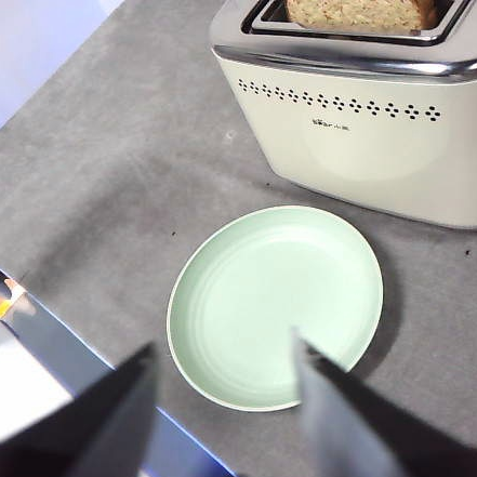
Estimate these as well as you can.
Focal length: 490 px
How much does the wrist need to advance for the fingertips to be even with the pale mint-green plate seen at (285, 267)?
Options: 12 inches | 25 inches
12 inches
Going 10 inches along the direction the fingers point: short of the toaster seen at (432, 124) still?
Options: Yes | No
No
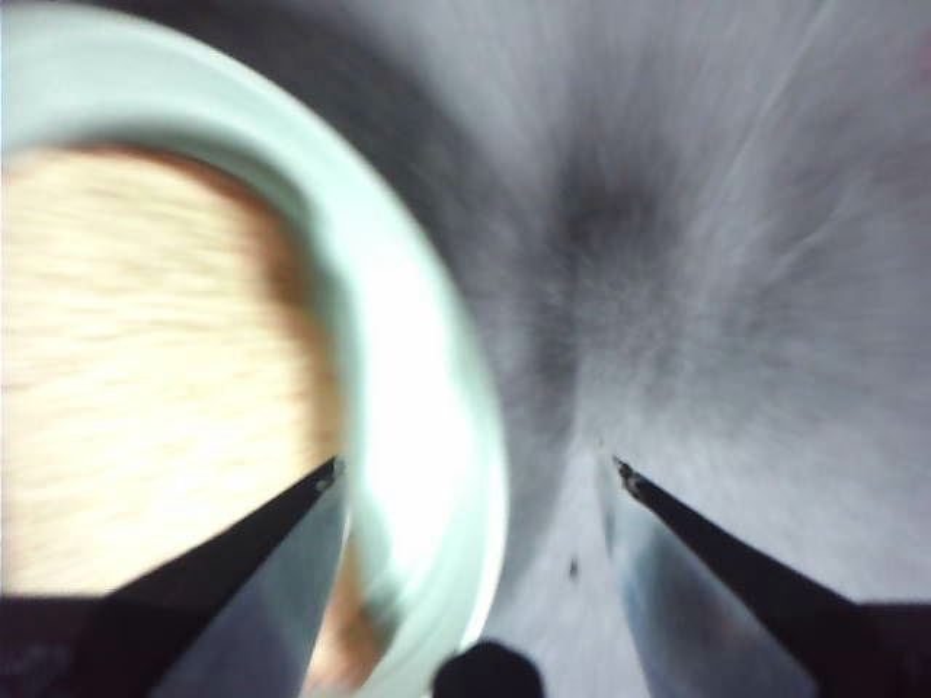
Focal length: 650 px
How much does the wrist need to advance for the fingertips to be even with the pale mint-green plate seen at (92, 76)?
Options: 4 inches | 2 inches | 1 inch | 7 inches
2 inches
